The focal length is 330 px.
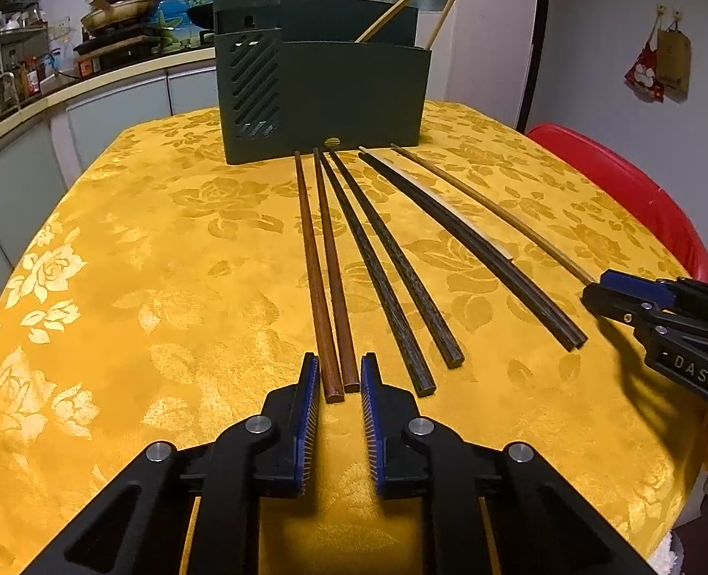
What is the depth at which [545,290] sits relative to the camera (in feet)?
0.581

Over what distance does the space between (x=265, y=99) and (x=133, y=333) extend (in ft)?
0.721

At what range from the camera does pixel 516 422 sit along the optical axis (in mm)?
116

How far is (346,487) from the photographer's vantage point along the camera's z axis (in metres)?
0.097

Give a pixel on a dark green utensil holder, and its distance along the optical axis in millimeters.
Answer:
(322, 93), 256 millimeters

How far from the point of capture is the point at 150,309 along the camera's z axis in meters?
0.144

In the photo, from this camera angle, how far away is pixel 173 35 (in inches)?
36.01

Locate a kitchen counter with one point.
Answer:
(29, 112)

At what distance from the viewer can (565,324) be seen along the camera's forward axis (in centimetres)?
15.0

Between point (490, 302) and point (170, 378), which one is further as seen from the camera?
point (490, 302)

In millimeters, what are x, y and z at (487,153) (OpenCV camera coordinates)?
(164, -162, 347)

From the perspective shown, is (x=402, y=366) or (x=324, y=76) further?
(x=324, y=76)

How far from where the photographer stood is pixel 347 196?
0.236 m

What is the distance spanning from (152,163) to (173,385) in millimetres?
276

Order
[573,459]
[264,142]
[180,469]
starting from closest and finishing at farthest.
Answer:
[180,469], [573,459], [264,142]

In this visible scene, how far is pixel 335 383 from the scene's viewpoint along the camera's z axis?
12.5cm

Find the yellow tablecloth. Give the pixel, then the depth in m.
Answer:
(132, 283), 0.156 m

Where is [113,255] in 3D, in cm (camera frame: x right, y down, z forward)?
(-16.0, -2.1, 17.2)

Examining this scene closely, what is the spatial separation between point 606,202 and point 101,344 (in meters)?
0.500

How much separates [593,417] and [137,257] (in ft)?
0.893
